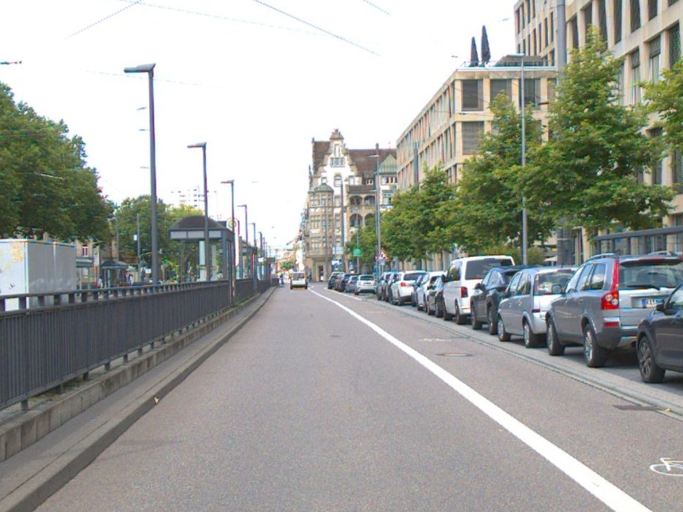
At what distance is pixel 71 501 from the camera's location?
737 cm

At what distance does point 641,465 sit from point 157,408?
233 inches

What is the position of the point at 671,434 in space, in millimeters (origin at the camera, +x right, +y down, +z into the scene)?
(3119, 1605, 11024)

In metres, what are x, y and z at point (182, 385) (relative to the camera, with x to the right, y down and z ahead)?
(-2.12, 1.65, 15.70)

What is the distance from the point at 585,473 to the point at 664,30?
142 ft

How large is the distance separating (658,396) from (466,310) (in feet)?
66.1

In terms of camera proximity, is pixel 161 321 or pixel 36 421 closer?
pixel 36 421

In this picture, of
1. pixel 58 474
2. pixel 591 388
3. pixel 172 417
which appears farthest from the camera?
pixel 591 388

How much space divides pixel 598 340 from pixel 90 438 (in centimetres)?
1123

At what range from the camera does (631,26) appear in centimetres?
5492

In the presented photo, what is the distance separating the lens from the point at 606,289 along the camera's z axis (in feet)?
61.2

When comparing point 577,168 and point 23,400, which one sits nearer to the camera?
point 23,400

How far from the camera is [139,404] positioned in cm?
1224

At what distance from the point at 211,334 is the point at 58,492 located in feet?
66.2

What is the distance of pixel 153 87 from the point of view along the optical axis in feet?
67.9

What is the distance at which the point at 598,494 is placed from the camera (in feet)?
25.4

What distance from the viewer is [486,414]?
12418mm

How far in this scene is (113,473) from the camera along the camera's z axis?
28.0 ft

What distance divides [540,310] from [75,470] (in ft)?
53.9

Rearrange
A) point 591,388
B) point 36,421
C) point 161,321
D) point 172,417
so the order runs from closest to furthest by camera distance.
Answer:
1. point 36,421
2. point 172,417
3. point 591,388
4. point 161,321

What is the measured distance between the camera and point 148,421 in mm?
11701

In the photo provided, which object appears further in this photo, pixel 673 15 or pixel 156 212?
pixel 673 15

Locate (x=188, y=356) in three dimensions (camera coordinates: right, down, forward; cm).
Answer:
(-264, 164, 2025)
